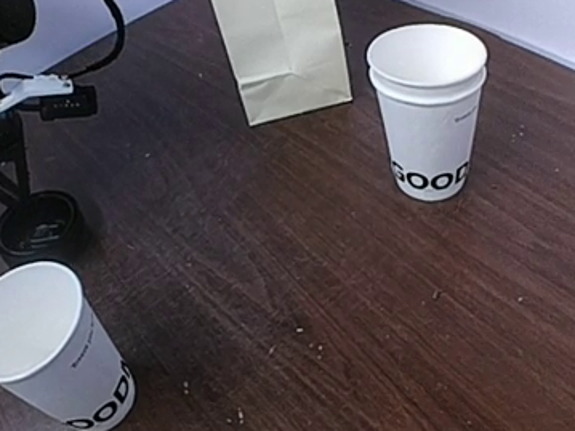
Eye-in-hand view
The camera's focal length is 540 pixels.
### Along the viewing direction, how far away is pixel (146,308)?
0.425 metres

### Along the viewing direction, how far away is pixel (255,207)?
0.481 metres

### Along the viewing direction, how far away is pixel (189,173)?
0.531 metres

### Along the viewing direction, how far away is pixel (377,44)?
0.397 metres

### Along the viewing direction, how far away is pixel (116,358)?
0.348 metres

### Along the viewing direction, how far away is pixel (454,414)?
0.320 metres

